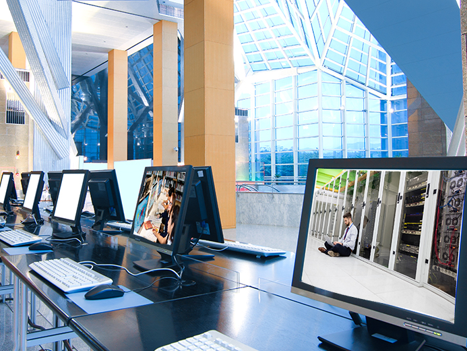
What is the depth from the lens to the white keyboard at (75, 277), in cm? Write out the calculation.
Opposite edges: (29, 266), (112, 282)
Physical size across the view ≈ 33.8 cm
Size in pixels = √((112 - 29)² + (282 - 266)²) = 85 px
Focal length ≈ 420 px
Depth = focal length · physical size / size in pixels = 420 · 33.8 / 85 = 167.0 cm
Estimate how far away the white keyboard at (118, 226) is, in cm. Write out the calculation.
Opposite edges: (105, 223), (131, 227)
Physical size across the view ≈ 20.9 cm
Size in pixels = √((131 - 105)² + (227 - 223)²) = 26 px
Depth = focal length · physical size / size in pixels = 420 · 20.9 / 26 = 337.6 cm
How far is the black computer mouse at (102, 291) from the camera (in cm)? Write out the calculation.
Opposite edges: (84, 295), (123, 290)
Physical size across the view ≈ 13.6 cm
Size in pixels = √((123 - 84)² + (295 - 290)²) = 39 px
Depth = focal length · physical size / size in pixels = 420 · 13.6 / 39 = 146.5 cm
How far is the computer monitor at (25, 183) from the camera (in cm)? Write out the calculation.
Opposite edges: (25, 172), (24, 195)
Physical size across the view ≈ 24.6 cm
Size in pixels = √((25 - 24)² + (195 - 172)²) = 23 px
Depth = focal length · physical size / size in pixels = 420 · 24.6 / 23 = 449.2 cm
